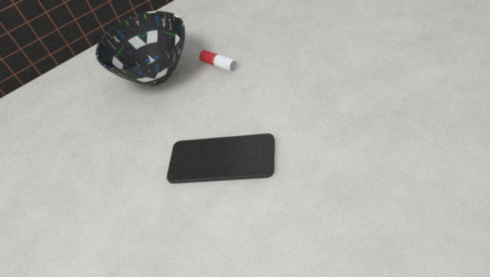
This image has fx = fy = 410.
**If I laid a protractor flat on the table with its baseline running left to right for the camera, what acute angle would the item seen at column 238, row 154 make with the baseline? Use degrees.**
3°

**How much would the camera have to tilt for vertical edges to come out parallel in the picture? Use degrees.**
49°

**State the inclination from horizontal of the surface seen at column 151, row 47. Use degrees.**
54°

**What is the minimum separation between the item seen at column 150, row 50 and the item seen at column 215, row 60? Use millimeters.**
33 mm

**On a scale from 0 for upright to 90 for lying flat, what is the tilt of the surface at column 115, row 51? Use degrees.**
28°

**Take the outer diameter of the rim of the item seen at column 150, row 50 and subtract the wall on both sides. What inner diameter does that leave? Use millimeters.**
148 mm

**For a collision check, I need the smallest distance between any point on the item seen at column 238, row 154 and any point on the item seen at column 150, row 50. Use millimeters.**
122 mm

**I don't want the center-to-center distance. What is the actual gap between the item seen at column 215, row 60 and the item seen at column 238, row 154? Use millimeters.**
145 mm

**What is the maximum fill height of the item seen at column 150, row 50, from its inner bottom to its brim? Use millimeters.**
72 mm

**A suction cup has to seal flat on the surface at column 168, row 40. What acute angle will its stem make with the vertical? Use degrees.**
56°

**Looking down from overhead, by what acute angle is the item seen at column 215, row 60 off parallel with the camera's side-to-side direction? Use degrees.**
36°

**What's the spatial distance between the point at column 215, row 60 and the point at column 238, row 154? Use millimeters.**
207 mm

